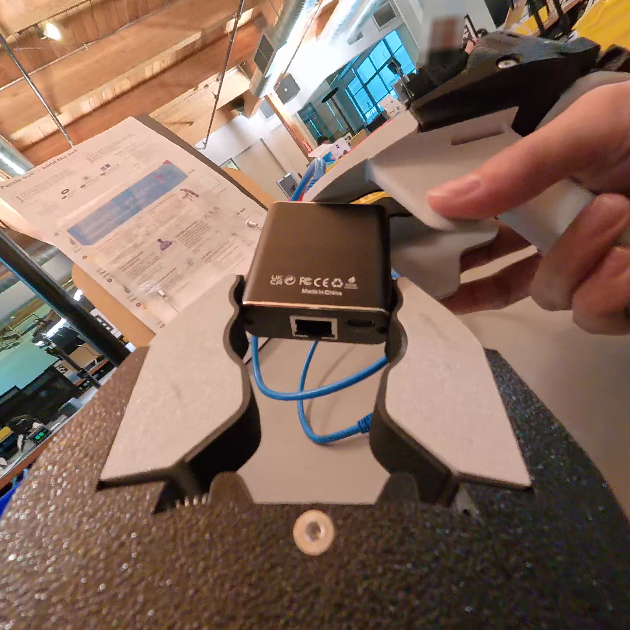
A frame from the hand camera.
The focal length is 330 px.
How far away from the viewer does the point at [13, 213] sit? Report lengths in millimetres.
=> 4102 millimetres
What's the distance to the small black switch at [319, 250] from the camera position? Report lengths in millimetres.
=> 125 millimetres
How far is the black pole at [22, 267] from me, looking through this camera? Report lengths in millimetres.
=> 757 millimetres
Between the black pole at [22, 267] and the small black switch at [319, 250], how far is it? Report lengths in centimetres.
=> 92.5 centimetres
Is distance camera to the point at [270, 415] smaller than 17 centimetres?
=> no
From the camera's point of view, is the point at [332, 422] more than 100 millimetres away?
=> yes
